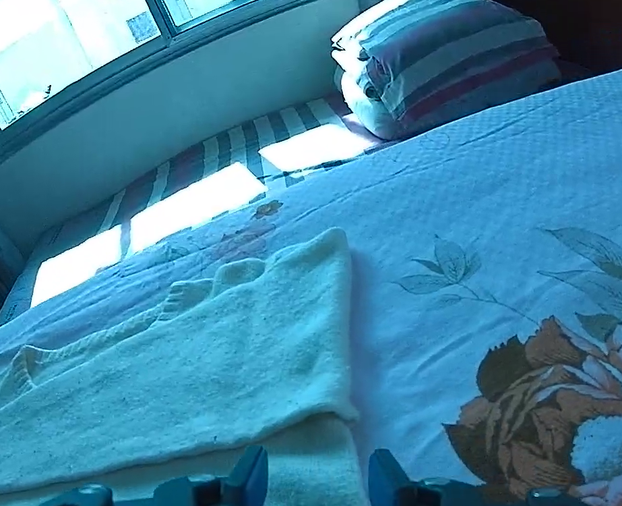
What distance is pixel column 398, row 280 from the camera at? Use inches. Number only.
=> 11.8
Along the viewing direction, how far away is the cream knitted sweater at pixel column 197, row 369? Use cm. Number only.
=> 29.6
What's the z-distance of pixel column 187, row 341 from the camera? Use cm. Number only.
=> 32.4
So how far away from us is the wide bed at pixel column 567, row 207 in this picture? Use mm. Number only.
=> 294
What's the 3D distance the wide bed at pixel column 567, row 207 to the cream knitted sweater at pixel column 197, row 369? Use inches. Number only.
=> 10.1
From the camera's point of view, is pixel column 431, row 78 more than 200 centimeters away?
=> no
